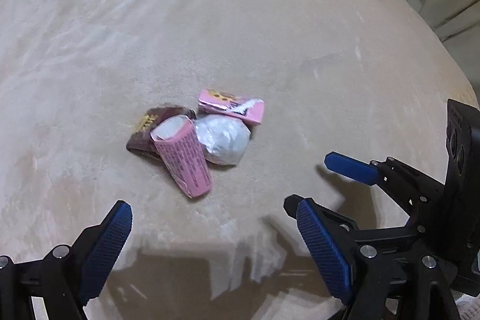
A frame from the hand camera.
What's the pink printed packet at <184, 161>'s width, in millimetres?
It measures about 33 millimetres.

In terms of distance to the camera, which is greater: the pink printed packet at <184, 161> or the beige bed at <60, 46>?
The beige bed is the more distant one.

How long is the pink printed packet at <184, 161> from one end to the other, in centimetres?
Looks like 7.1 centimetres.

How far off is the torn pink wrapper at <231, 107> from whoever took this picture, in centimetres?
It's roughly 21.6 centimetres from the lens.

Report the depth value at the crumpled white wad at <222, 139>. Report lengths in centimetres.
Depth: 19.7 centimetres.

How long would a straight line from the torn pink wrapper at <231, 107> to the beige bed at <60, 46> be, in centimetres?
Looks like 25.9 centimetres.

